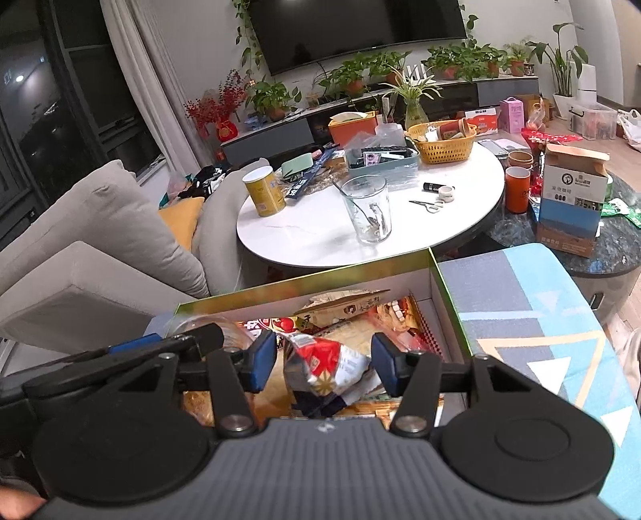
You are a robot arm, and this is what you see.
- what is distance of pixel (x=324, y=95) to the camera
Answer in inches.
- Roughly 78.6 inches from the viewpoint.
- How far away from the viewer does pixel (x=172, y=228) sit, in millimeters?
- Maybe 891 millimeters.
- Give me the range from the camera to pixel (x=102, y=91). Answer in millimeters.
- That's 1291 millimeters.
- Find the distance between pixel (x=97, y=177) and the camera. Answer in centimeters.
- It's about 36.8 centimeters away.
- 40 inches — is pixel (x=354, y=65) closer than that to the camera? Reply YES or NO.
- NO
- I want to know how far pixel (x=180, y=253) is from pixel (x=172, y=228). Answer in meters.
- Estimated: 0.412 meters.
